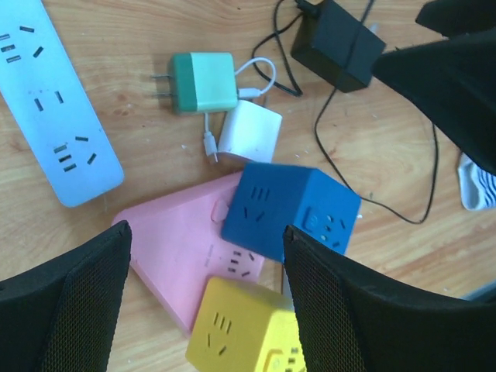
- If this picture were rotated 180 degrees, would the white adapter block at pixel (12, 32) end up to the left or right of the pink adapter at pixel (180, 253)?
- Right
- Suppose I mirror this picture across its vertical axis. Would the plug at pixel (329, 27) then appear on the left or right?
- Left
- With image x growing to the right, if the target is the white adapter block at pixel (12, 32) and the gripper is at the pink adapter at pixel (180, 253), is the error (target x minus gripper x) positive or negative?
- Negative
